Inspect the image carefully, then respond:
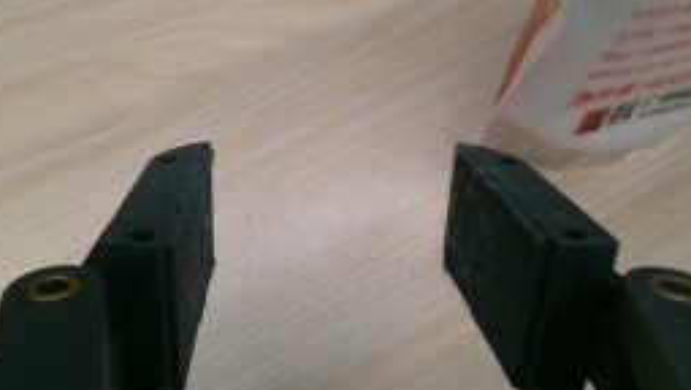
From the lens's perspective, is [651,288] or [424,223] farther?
[424,223]

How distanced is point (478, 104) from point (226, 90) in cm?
7.9

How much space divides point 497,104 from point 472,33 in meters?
0.070

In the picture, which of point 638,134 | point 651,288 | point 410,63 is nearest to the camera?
point 651,288

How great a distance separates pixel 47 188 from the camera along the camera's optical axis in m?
0.153

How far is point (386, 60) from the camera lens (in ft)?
0.641

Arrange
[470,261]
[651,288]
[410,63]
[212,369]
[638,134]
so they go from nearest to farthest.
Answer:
[651,288] → [470,261] → [212,369] → [638,134] → [410,63]

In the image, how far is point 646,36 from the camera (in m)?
0.127

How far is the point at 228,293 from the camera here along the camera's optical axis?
0.144 m

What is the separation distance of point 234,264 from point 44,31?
106 millimetres

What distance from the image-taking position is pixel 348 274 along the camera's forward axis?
5.95 inches

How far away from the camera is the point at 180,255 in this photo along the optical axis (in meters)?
0.081

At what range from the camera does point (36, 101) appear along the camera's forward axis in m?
0.168

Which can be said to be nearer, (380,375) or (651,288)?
(651,288)

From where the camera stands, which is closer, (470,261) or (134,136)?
(470,261)

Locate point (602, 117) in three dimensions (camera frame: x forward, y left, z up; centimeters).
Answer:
(15.7, -6.6, 2.0)

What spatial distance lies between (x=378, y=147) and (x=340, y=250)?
0.121ft

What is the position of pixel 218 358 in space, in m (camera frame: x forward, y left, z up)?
(0.135, 0.030, -0.038)

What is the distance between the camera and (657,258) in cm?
16.6

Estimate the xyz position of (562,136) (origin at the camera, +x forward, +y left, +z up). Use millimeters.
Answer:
(158, -56, 15)

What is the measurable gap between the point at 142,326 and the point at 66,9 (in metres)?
0.153

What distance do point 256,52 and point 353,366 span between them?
0.345 feet

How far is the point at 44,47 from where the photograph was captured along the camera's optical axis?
0.180 meters
